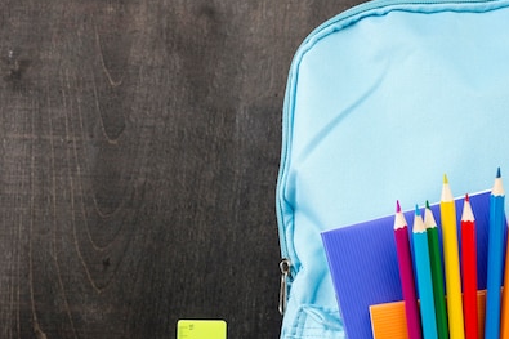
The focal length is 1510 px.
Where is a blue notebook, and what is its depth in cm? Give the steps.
Position in the image: (382, 273)
Edges: (333, 279), (505, 240)
Apparent size = sqrt((505 - 333)**2 + (279 - 240)**2) = 176 px
Physical size ~ 12.0 cm
Depth = focal length * physical size / apparent size = 1510 * 12.0 / 176 = 103.0 cm
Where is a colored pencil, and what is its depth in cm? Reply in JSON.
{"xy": [495, 276], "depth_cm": 99.8}
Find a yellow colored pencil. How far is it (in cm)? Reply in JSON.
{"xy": [452, 279], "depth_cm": 99.9}
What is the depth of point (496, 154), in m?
1.05
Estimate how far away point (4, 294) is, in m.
1.25
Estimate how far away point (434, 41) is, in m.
1.08
